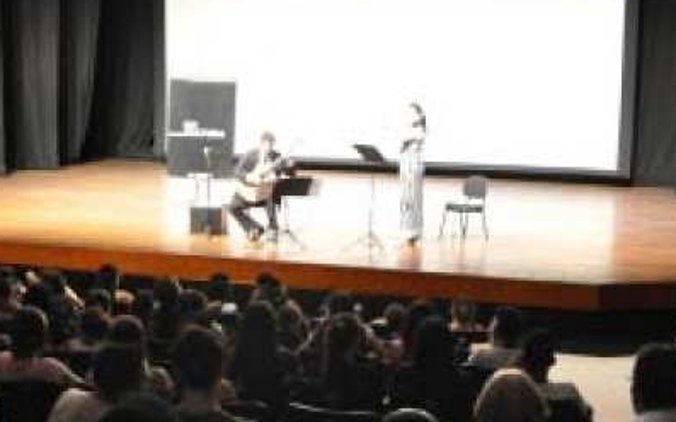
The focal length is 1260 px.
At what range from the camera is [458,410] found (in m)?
5.24

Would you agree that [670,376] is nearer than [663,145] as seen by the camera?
Yes

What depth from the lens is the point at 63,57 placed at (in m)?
17.0

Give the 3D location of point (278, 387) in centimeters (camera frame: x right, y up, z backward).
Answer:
(-26, -76, -545)

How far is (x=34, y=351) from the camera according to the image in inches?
199

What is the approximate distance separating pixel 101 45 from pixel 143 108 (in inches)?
42.1

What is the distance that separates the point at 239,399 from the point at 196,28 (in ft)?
39.9

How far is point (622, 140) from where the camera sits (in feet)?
50.3

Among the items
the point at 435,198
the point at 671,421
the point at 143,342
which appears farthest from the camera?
the point at 435,198

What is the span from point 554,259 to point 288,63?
6.94 m

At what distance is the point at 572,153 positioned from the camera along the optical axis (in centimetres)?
1544

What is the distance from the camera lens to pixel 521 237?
11.3 meters

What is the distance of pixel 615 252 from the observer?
10.4 meters

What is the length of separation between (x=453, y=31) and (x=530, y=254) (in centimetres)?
581

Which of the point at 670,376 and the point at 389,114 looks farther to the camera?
the point at 389,114

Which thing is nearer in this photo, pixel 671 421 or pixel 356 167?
pixel 671 421

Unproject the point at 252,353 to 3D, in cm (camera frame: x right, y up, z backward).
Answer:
(-37, -62, -545)

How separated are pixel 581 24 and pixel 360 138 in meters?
3.02

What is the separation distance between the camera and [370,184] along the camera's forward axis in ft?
50.2

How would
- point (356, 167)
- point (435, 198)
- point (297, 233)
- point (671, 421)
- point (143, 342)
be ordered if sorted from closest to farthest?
point (671, 421) → point (143, 342) → point (297, 233) → point (435, 198) → point (356, 167)

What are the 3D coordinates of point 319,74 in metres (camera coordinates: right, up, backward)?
(-0.24, 1.73, -16.01)

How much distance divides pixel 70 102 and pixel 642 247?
9.11m

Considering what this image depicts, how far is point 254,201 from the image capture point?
419 inches
